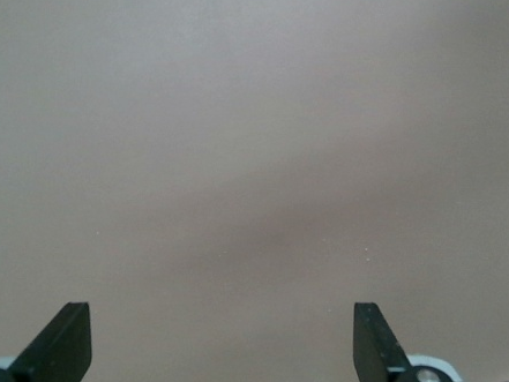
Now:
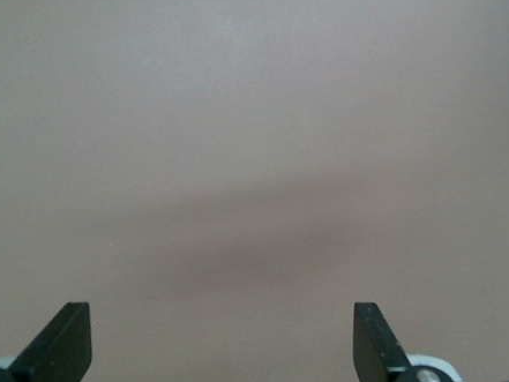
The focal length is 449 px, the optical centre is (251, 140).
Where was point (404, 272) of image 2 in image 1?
[395, 215]
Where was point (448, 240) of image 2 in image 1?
[434, 176]
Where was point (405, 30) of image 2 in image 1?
out of view
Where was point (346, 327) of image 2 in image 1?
[345, 278]
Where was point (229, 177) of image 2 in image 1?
[202, 147]
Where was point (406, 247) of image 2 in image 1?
[393, 190]
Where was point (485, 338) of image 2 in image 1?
[487, 268]
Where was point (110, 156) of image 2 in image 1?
[81, 145]
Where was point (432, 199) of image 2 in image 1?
[411, 137]
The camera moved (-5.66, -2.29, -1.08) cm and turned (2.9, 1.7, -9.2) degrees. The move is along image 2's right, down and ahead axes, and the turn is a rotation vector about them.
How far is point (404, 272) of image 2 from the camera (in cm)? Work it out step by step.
Same point in image 1: (395, 215)
Lens distortion: small
With the camera's turn undone = (395, 215) rotated by (-2.9, -1.7, 9.2) degrees = (366, 259)
Shift in x = 366 - 404 = -38 px
Pixels from centre = 366 - 251 = 115 px
Depth = (focal length * move right - pixels from centre * move ahead) / shift = (449 * (-5.66) - 115 * (-1.08)) / (-38) = (-2541.34 - (-124.2)) / (-38) = -2417.14 / (-38) = 63.6 cm
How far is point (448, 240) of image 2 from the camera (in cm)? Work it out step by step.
Same point in image 1: (434, 176)
Lens distortion: small
With the camera's turn undone = (434, 176) rotated by (-2.9, -1.7, 9.2) degrees = (410, 226)
Shift in x = 410 - 448 = -38 px
Pixels from centre = 410 - 251 = 159 px
Depth = (focal length * move right - pixels from centre * move ahead) / shift = (449 * (-5.66) - 159 * (-1.08)) / (-38) = (-2541.34 - (-171.72)) / (-38) = -2369.62 / (-38) = 62.4 cm
